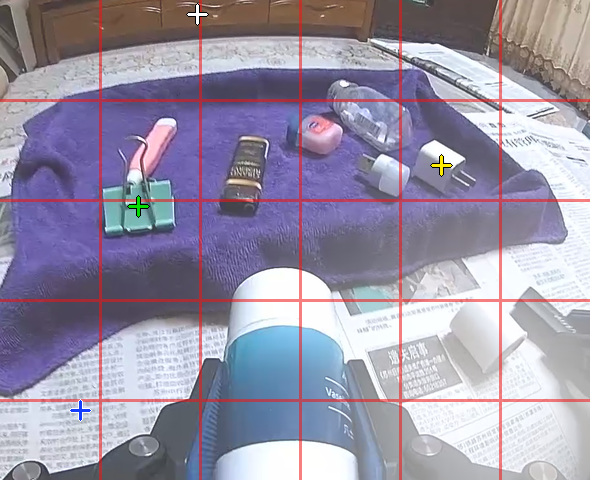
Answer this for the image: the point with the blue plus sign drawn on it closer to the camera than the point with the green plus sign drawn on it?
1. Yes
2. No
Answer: 1
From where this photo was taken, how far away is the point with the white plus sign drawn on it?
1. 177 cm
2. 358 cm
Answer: 1
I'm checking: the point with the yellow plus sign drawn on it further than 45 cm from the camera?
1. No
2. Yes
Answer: 1
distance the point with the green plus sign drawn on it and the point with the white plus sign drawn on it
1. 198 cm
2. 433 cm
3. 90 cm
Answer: 1
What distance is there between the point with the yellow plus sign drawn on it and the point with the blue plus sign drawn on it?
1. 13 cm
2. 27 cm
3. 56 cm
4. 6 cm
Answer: 2
